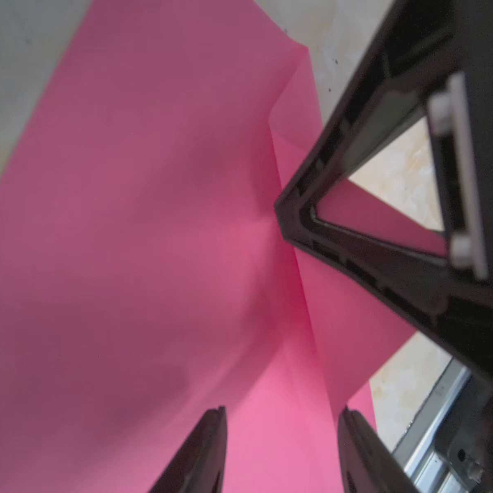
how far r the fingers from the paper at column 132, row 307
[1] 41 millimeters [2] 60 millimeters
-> [2]
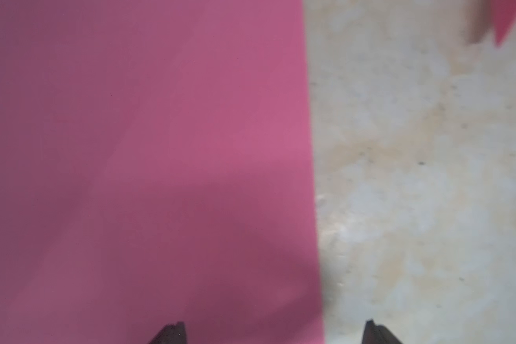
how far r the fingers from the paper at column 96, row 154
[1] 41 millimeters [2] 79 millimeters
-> [2]
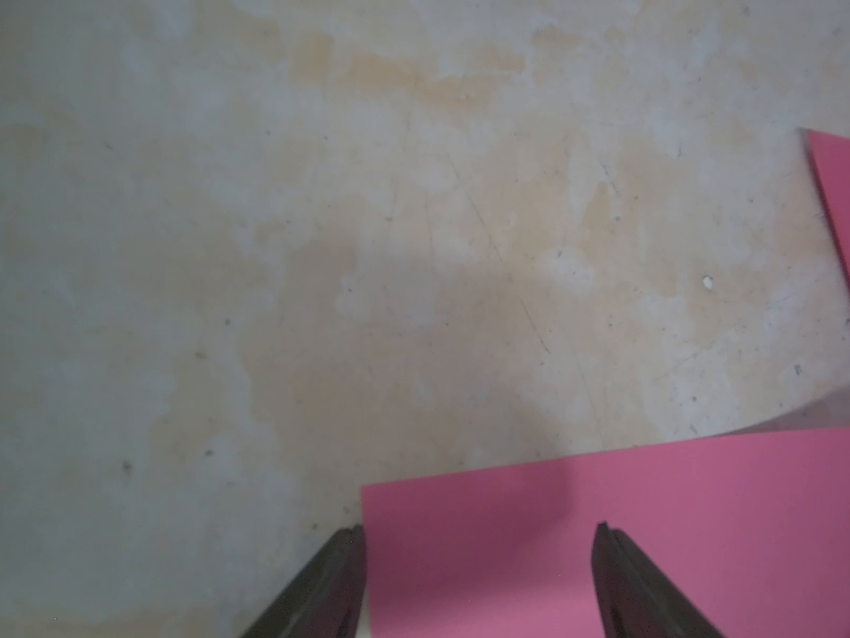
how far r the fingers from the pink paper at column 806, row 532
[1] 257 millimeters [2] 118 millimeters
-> [2]
